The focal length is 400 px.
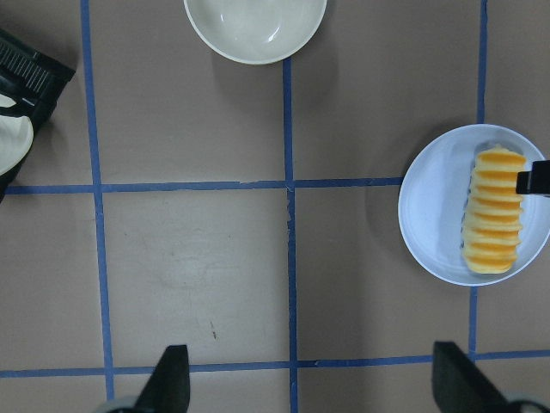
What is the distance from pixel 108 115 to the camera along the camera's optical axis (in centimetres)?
48.7

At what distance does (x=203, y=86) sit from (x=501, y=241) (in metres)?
0.40

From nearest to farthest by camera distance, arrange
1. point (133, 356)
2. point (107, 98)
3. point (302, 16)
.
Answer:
1. point (302, 16)
2. point (107, 98)
3. point (133, 356)

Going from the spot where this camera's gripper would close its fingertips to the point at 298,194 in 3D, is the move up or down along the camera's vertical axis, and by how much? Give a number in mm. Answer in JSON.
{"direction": "up", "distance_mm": 74}

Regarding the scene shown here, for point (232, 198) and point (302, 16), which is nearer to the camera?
point (302, 16)

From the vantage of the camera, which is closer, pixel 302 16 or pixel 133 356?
pixel 302 16

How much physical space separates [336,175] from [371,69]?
0.14 meters

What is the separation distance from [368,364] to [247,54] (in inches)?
16.58

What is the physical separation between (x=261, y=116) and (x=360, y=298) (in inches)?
10.47

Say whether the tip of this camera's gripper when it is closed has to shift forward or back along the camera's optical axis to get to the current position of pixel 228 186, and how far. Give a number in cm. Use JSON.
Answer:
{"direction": "forward", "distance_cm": 34.1}

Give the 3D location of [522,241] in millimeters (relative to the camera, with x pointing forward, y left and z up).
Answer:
(511, -314, -43)

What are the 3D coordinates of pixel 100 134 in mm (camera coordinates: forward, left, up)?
(488, 216, 90)

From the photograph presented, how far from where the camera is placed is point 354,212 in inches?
20.09

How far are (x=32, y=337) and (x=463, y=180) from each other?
58.9 cm

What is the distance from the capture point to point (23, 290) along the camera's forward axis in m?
0.51

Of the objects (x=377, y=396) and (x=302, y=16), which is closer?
(x=302, y=16)

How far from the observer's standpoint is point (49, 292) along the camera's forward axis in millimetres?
507

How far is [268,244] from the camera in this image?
0.51 meters

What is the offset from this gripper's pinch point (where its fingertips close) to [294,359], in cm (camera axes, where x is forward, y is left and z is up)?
(36.8, -1.0, -14.3)

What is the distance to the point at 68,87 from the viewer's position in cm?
48.1

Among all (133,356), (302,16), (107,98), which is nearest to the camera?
(302,16)

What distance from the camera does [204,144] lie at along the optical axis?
0.49 meters

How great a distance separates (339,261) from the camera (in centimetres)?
51.6

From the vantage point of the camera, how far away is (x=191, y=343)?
1.708ft

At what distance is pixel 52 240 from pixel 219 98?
0.27 meters

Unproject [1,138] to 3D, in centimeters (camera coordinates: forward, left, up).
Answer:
(44.7, 31.0, 7.9)

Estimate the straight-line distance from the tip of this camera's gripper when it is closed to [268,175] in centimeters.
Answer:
35.6
